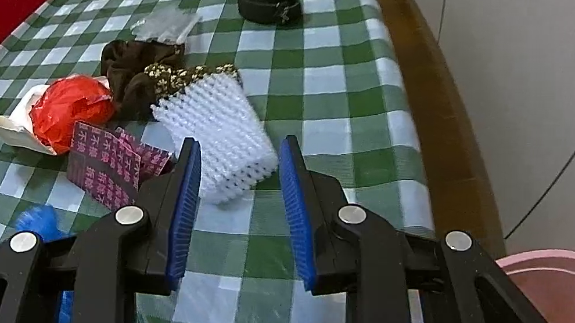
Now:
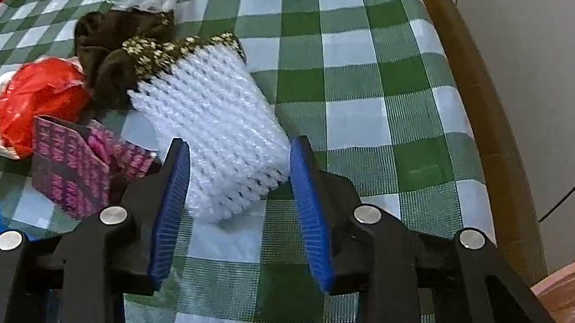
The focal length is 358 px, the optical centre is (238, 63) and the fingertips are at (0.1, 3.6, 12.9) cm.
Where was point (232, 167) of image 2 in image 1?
[230, 161]
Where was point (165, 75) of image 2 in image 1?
[180, 94]
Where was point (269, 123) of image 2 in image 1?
[259, 132]
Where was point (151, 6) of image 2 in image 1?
[167, 38]
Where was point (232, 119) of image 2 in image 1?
[232, 128]
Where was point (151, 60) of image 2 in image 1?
[167, 82]
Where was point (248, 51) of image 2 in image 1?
[245, 79]
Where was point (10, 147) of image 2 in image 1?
[49, 146]
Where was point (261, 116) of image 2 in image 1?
[253, 127]
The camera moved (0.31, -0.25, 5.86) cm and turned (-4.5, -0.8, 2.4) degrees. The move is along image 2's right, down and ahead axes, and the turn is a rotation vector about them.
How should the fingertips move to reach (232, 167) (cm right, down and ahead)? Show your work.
In image 1: (230, 161)
Lens distortion: small
With the camera's turn undone = (230, 161) rotated by (4.5, 0.8, -2.4) degrees = (239, 131)
Shift in y = 131 − 167 = -36 px
Pixels from centre = 131 − 63 = 68 px
Depth = (focal length × move down − pixels from centre × move ahead) / shift = (358 × (-0.25) − 68 × 5.86) / (-36) = (-89.5 − 398.48) / (-36) = -487.98 / (-36) = 13.6 cm
Right of the camera ≈ -0.2 cm
Down from the camera ≈ 4.1 cm
Offset = (right, down, depth) − fingertips = (-0.2, 4.1, 13.6) − (0.1, 3.6, 12.9) = (-0.3, 0.5, 0.7) cm
Between the fingers? maybe
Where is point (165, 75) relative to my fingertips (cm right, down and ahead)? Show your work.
In image 1: (180, 94)
Lens distortion: small
With the camera's turn undone = (180, 94) rotated by (4.5, 0.8, -2.4) degrees = (186, 68)
Shift in x = 186 − 165 = 21 px
Pixels from centre = 186 − 238 = -52 px
Depth = (focal length × move right − pixels from centre × move ahead) / shift = (358 × 0.31 − (-52) × 5.86) / 21 = (110.98 − (-304.72)) / 21 = 415.7 / 21 = 19.8 cm
Right of the camera = (x − centre x) × depth / focal length = (165 − 238) × 19.8 / 358 = -4.0 cm
Down from the camera = (y − centre y) × depth / focal length = (75 − 63) × 19.8 / 358 = 0.7 cm
Offset = (right, down, depth) − fingertips = (-4.0, 0.7, 19.8) − (0.1, 3.6, 12.9) = (-4.1, -2.9, 6.9) cm
Between the fingers? no
